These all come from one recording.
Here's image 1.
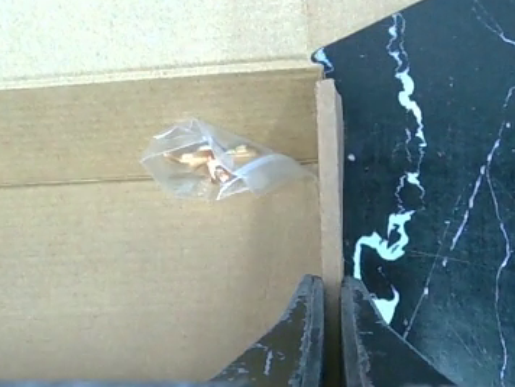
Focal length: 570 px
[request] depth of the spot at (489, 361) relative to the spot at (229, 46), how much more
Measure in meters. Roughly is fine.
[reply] 0.04 meters.
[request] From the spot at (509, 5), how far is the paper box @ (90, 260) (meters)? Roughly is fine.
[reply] 0.21 meters.
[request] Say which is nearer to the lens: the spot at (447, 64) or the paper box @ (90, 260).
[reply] The paper box @ (90, 260).
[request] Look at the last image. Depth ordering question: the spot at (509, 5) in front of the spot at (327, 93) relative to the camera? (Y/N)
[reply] N.
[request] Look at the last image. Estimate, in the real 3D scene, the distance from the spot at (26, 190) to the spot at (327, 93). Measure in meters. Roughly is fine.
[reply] 0.13 meters.
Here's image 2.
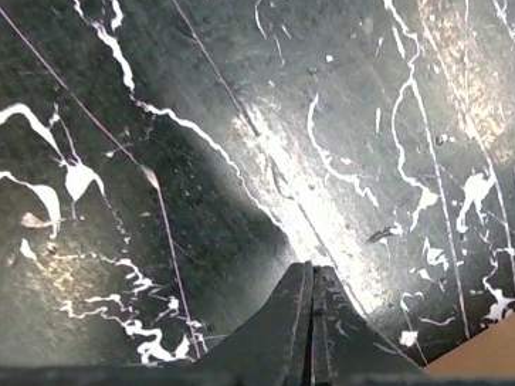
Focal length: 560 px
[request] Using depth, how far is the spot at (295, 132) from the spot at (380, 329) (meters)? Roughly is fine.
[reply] 0.07 meters.
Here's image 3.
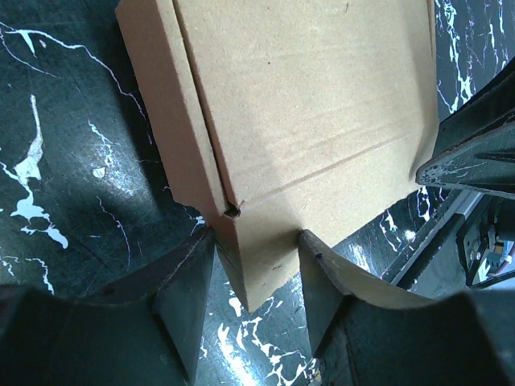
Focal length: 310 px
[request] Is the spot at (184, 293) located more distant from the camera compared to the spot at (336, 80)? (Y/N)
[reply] N.
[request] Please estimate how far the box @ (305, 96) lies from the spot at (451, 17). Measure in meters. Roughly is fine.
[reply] 0.30 meters.
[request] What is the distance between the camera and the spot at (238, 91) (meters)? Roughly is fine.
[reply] 0.12 meters.
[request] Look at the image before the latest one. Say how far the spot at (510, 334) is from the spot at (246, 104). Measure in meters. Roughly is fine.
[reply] 0.12 meters.
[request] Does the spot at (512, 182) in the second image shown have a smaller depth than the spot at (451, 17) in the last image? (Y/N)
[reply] Y.
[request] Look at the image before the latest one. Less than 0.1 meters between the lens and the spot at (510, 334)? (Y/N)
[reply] N.
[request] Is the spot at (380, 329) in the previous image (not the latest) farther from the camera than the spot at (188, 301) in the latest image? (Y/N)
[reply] Y.
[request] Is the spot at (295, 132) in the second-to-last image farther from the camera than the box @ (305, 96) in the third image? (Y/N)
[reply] Y.
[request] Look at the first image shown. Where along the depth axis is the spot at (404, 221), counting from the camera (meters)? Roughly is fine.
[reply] 0.24 meters.
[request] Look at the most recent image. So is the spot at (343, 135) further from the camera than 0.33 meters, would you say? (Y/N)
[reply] N.
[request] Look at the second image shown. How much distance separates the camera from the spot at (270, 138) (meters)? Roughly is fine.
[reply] 0.17 meters.
